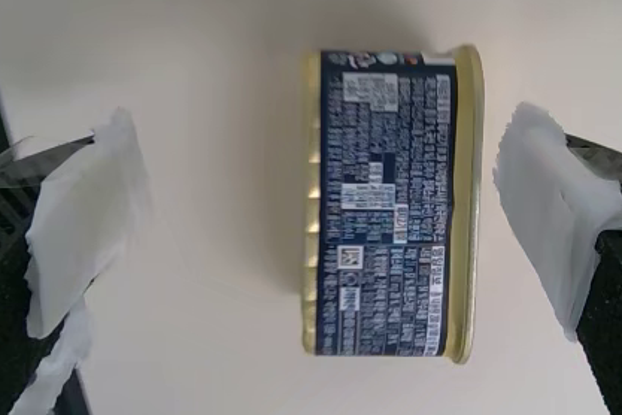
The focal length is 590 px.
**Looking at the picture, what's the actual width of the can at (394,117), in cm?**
~4.8 centimetres.

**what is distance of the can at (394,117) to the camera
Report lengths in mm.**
~158 millimetres.

